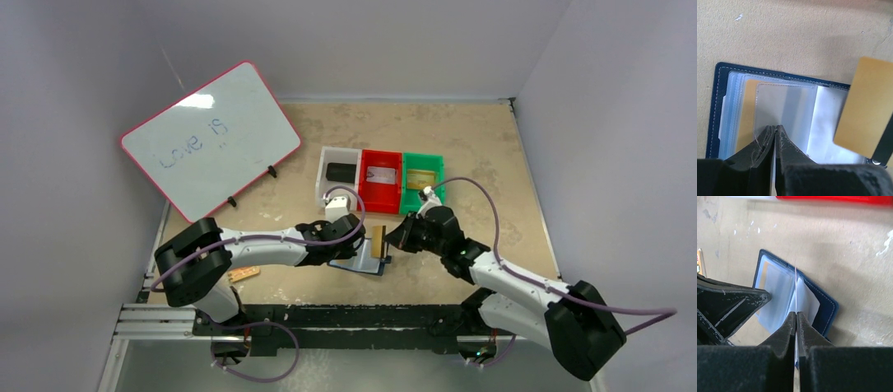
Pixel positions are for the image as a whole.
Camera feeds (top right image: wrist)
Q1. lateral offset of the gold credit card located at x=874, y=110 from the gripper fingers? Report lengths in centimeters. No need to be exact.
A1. Looks like 8 cm right.

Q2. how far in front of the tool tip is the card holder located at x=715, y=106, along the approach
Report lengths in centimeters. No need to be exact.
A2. 1 cm.

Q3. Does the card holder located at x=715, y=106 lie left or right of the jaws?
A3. Going by the photo, left.

